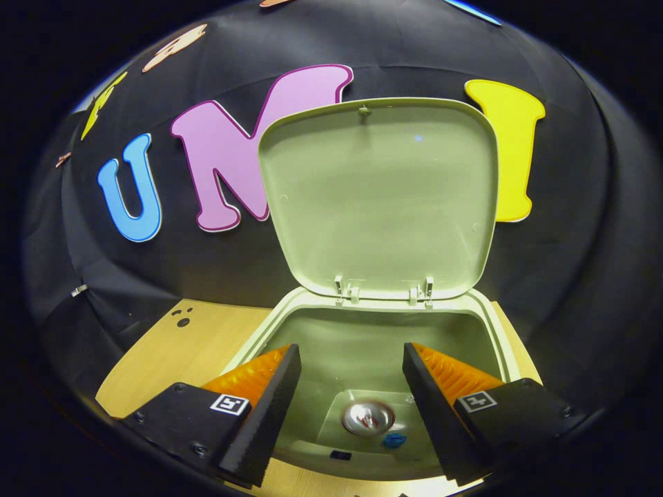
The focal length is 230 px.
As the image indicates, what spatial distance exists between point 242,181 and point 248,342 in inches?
11.92

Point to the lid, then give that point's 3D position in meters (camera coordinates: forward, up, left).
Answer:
(382, 200), at (0.164, 0.042, -0.039)

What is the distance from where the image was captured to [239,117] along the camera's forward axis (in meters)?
0.280

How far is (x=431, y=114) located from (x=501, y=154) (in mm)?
236

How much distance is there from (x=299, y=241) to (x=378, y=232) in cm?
7.2

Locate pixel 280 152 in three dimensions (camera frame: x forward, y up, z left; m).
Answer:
(0.165, 0.089, 0.043)

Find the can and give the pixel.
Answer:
[367, 418]

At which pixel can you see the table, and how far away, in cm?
(182,346), 51.0 cm

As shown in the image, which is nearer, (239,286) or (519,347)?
(519,347)

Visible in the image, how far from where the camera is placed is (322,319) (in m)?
0.226

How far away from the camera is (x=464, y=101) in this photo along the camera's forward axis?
0.209 metres

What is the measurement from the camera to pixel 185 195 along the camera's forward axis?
38.3cm

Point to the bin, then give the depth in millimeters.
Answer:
[500, 338], 111 millimeters

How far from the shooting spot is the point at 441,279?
18.0 cm

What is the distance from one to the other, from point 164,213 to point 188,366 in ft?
1.486

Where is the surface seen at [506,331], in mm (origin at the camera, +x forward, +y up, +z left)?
(359, -215, -397)

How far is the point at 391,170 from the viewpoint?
0.150 meters

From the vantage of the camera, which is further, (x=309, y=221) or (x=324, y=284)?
(x=324, y=284)

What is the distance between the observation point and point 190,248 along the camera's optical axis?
483 millimetres

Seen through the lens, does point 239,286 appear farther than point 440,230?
Yes

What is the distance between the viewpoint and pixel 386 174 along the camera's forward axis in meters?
0.153
